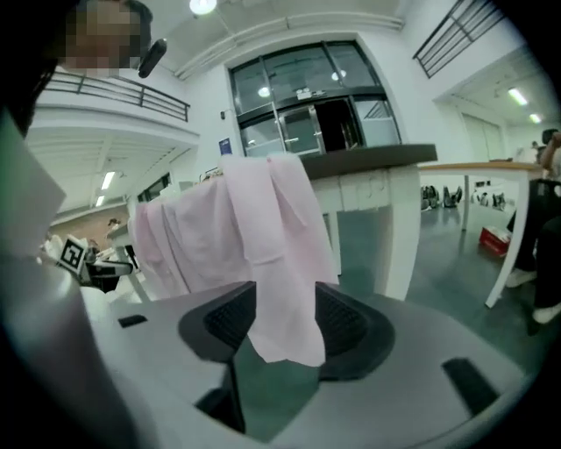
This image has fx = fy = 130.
<question>Camera distance of pixel (179, 167)? In m, please.</question>
<answer>That's 3.03 m.</answer>
<question>What depth does the camera see pixel (163, 170) at? In m, please.</question>
<answer>About 3.31 m.</answer>
<question>Is pixel (310, 107) or is pixel (208, 145) the farther one from the camera?</question>
<answer>Probably pixel (208, 145).</answer>
<question>the depth at pixel (279, 126)? In m, please.</question>
<answer>Roughly 2.49 m from the viewpoint.</answer>
<question>Work out how far pixel (302, 140) is from the camera's viewpoint. In m, please.</question>
<answer>Maybe 2.54 m.</answer>
<question>Work out how far pixel (183, 174) is from the camera's viewpoint. In m, please.</question>
<answer>3.05 m, roughly.</answer>
